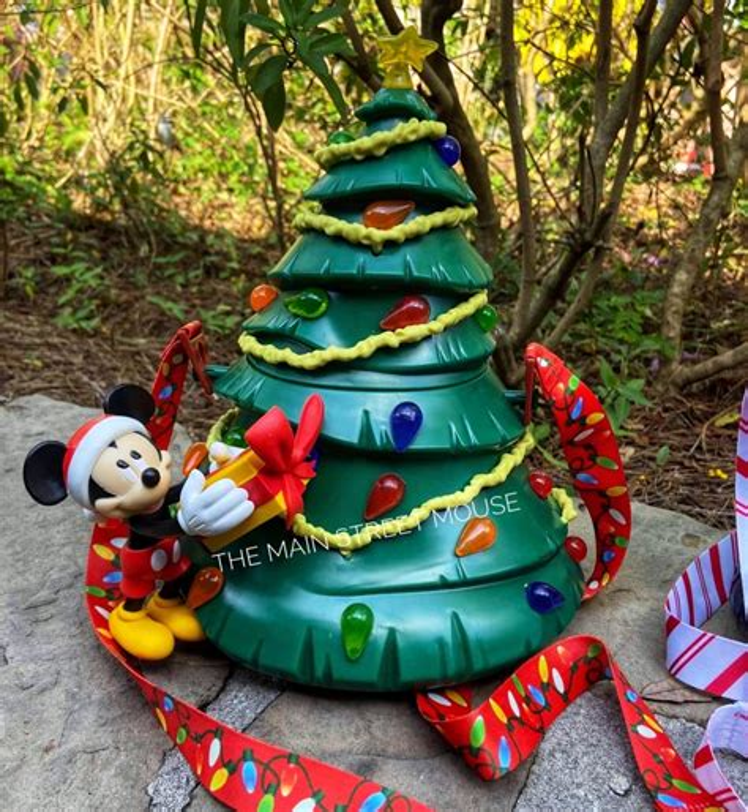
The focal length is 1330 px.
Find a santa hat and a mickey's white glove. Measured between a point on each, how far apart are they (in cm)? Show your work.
Santa hat: pixel (93, 451), depth ~ 55.8 cm
Mickey's white glove: pixel (212, 506), depth ~ 54.6 cm
Offset across the image ~ 5.6 cm
Depth offset = 55.8 - 54.6 = 1.2 cm
Total distance = sqrt(offset across the image**2 + depth offset**2) = sqrt(5.6**2 + 1.2**2) = 5.7 cm
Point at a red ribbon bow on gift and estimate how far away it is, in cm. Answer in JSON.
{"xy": [286, 452], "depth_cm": 55.7}
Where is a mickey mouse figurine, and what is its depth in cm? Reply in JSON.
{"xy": [147, 511], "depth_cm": 57.7}
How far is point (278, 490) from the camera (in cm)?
56.0
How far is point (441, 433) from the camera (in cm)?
59.4
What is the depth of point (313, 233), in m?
0.620
